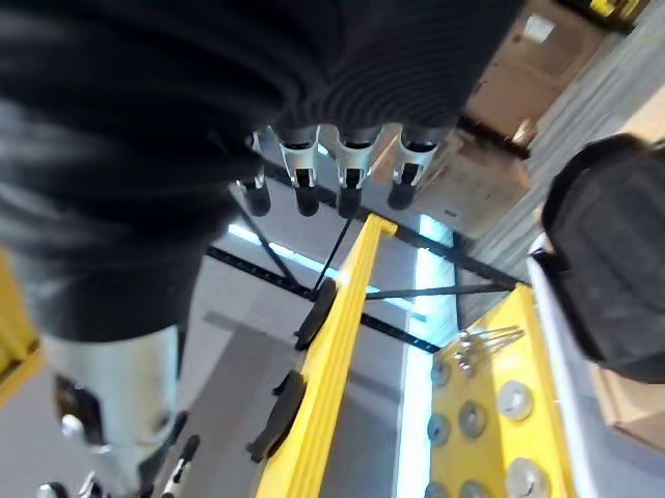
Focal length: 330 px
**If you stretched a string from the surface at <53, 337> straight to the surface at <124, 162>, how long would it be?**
53 millimeters

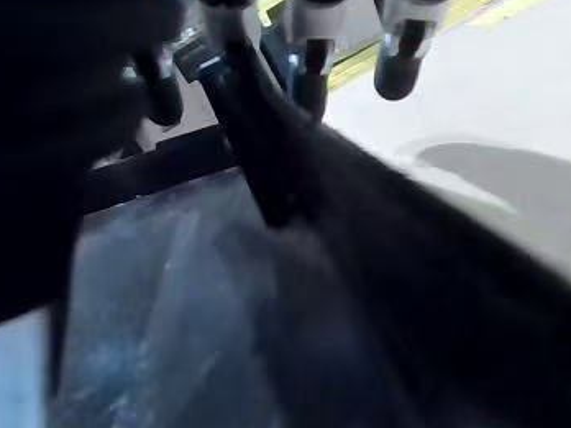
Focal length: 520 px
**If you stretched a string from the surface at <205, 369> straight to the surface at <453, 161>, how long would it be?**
92 millimeters

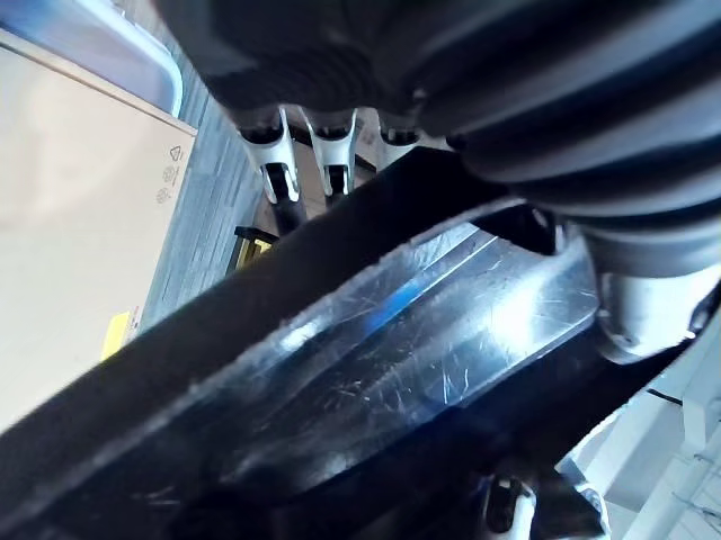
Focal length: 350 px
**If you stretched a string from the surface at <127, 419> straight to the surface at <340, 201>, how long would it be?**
81 millimeters

